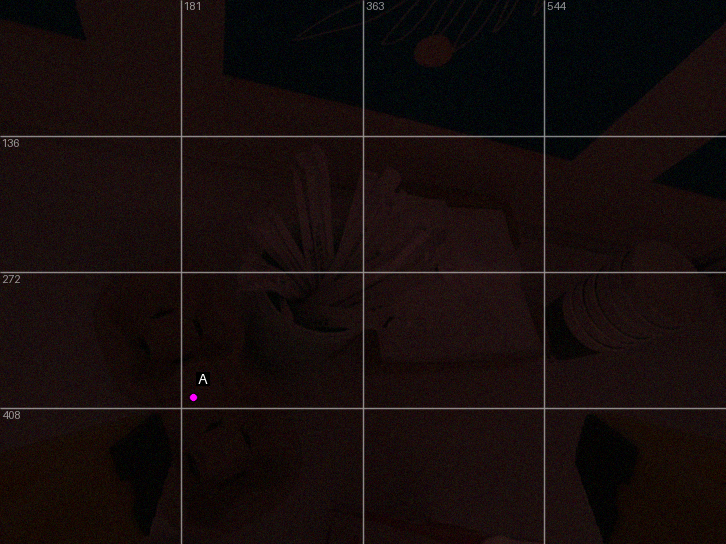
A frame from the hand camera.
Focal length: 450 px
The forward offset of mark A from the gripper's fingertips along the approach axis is 20 cm.
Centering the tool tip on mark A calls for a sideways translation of 13 cm left.
